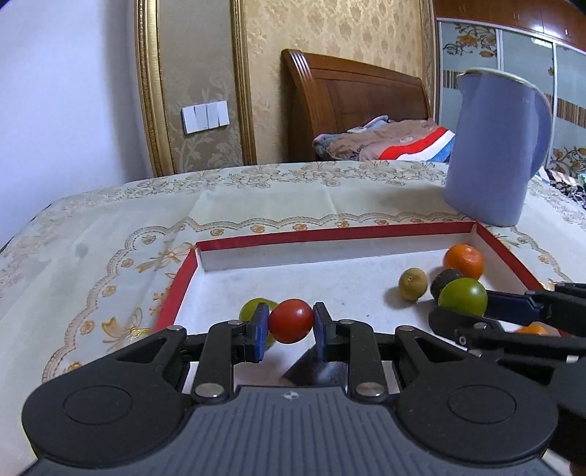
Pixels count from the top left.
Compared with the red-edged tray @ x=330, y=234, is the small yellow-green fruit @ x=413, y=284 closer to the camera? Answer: yes
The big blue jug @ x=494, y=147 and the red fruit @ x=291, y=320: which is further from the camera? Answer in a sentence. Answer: Of the big blue jug @ x=494, y=147 and the red fruit @ x=291, y=320, the one farther from the camera is the big blue jug.
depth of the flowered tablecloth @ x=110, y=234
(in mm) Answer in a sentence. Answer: From the viewpoint of this photo, the flowered tablecloth @ x=110, y=234 is 354 mm away.
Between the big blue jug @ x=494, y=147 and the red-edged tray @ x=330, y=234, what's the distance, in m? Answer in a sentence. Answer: The distance separating the big blue jug @ x=494, y=147 and the red-edged tray @ x=330, y=234 is roughly 0.290 m.
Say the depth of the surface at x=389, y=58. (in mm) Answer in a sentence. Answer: From where the picture was taken, the surface at x=389, y=58 is about 1643 mm away.
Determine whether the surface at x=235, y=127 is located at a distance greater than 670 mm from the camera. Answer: yes
